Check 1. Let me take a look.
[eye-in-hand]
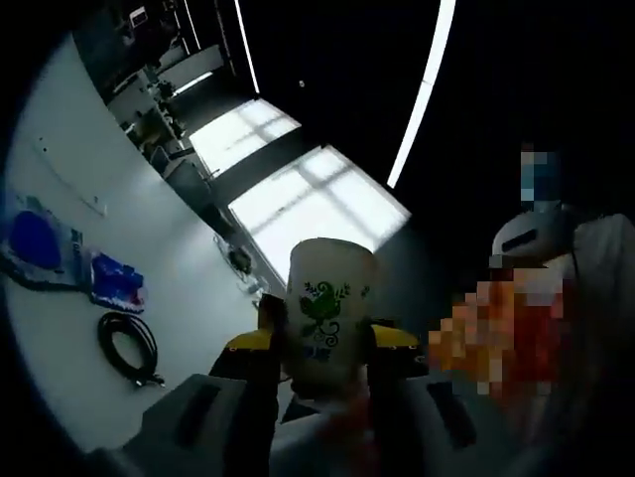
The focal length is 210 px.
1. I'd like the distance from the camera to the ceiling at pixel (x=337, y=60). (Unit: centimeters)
Looks like 187.8 centimetres.
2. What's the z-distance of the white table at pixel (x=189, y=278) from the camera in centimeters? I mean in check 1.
Roughly 56.3 centimetres.
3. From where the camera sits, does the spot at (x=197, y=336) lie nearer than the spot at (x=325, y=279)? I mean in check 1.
no
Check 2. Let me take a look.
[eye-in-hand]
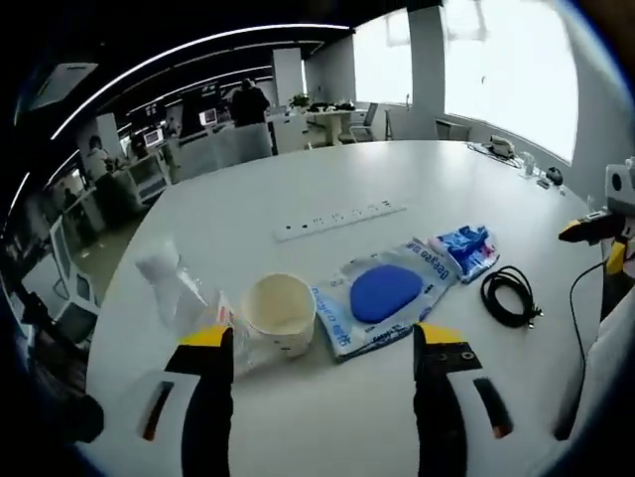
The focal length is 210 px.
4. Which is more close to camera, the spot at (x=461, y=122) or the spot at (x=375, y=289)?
I'd say the spot at (x=375, y=289).
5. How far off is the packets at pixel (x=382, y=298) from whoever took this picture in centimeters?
Maybe 25.4 centimetres.
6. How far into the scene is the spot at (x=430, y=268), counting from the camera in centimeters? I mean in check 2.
Somewhere near 28.2 centimetres.
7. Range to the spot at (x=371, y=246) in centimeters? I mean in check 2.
I'd say 35.3 centimetres.
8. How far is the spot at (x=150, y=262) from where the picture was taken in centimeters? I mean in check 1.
Depth: 38.5 centimetres.
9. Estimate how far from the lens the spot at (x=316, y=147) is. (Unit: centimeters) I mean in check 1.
Estimated at 310.3 centimetres.
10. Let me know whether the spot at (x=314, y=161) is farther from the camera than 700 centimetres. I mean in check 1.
no
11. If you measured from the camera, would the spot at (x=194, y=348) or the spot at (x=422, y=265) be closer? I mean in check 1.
The nearer one is the spot at (x=194, y=348).
